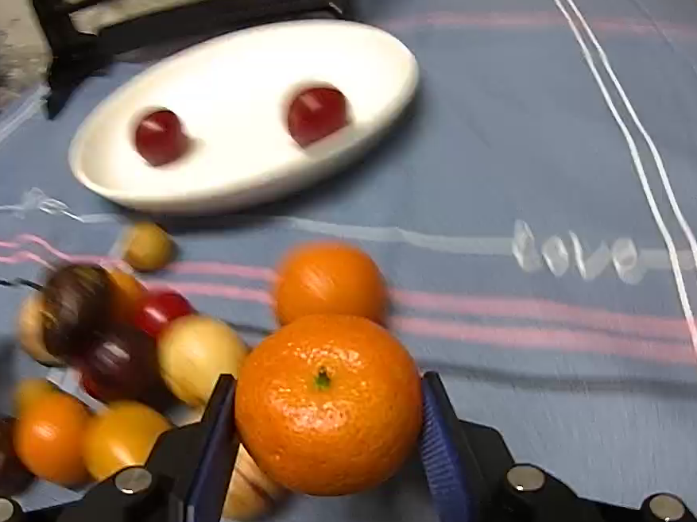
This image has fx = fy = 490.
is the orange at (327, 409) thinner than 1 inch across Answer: no
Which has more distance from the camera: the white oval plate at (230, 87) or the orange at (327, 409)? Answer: white oval plate
